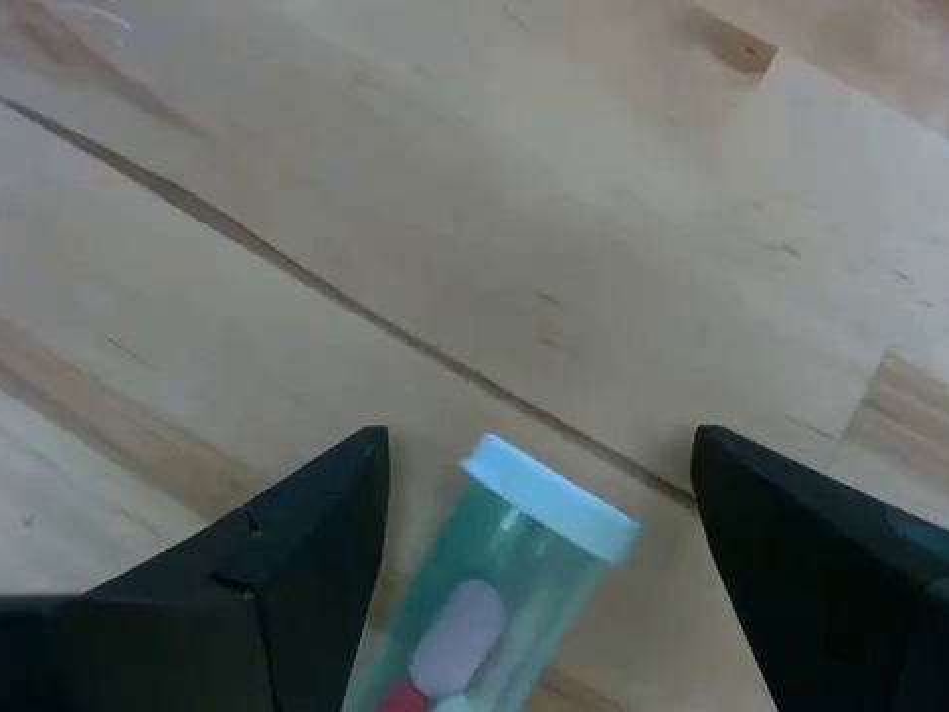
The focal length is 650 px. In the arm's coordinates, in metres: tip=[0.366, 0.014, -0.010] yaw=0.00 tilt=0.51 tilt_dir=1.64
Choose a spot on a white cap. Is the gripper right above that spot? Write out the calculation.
White cap: pixel (511, 473)
Where the gripper would land: (556, 458)
Error right in the picture ≈ -0.008 m
Error up in the picture ≈ -0.003 m
Picture right, in the arm's axes = (cos(yaw), sin(yaw)) = (cos(0.00), sin(0.00)) = (1.000, 0.000)
Picture up, in the arm's axes = (-sin(yaw), cos(yaw)) = (0.000, 1.000)
Move = error right * picture right + error up * picture up = -0.008 * (1.000, 0.000) + (-0.003) * (0.000, 1.000) = (-0.008, -0.003) m
New position = tip + move = (0.366, 0.014) + (-0.008, -0.003) = (0.358, 0.011) m
Distance to move = sqrt((-0.008)^2 + (-0.003)^2) = 0.009 m
Lined up (within 0.02 m)? 0.009 < 0.02, so yes
